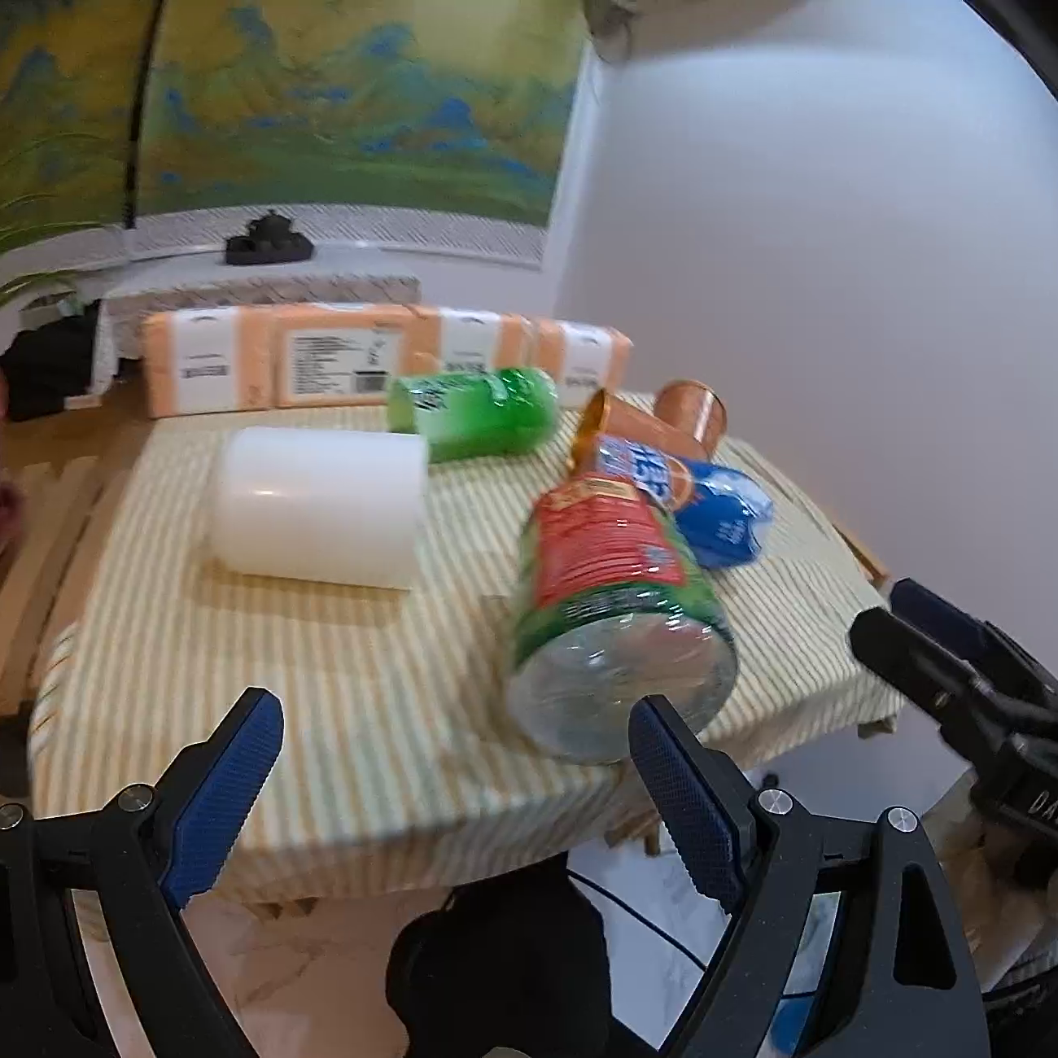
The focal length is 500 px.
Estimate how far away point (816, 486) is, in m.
0.85
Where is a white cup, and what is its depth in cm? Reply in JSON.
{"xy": [316, 507], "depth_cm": 20.1}
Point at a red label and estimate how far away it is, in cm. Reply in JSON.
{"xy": [606, 549], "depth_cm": 16.8}
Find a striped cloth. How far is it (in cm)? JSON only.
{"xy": [325, 701], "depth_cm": 19.4}
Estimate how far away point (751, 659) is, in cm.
24.7
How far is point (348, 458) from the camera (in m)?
0.21
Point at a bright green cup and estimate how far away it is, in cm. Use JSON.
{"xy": [475, 412], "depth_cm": 33.1}
